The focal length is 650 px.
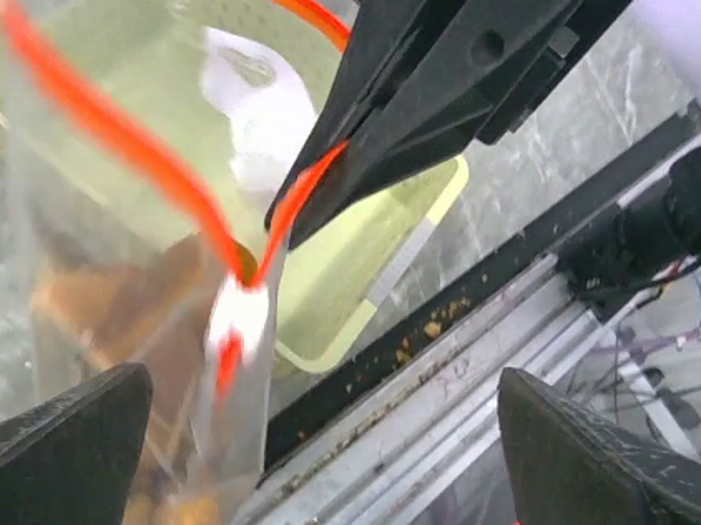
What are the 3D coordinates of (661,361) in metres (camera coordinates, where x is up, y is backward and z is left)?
(-0.154, -1.000, -0.484)

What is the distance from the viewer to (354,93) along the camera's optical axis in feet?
0.576

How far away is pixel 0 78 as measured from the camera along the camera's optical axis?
410 mm

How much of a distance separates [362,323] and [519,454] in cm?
27.9

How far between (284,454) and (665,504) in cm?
39.9

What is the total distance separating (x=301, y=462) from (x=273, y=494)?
29 millimetres

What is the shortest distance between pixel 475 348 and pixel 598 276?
14.6 cm

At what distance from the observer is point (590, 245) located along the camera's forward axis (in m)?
0.604

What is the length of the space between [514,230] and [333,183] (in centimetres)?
42.9

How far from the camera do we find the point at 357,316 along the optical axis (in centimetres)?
40.1

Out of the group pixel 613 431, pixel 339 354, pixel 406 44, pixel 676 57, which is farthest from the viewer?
pixel 676 57

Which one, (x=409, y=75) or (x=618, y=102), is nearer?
(x=409, y=75)

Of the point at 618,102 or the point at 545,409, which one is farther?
the point at 618,102

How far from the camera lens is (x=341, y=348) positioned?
1.282 feet

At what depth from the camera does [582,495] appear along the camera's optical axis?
9.4cm

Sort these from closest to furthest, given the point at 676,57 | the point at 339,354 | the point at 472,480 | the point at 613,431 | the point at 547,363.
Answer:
the point at 613,431, the point at 339,354, the point at 472,480, the point at 547,363, the point at 676,57

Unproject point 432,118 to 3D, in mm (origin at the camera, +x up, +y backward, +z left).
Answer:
(39, -180, -22)

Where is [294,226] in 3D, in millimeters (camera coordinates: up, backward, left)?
(11, -197, 17)

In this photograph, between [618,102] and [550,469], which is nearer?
[550,469]

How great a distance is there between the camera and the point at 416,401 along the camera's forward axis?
1.611ft

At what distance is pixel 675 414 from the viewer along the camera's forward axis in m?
1.036

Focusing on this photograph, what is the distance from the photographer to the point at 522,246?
59.4 centimetres

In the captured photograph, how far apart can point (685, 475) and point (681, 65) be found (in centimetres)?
86.2
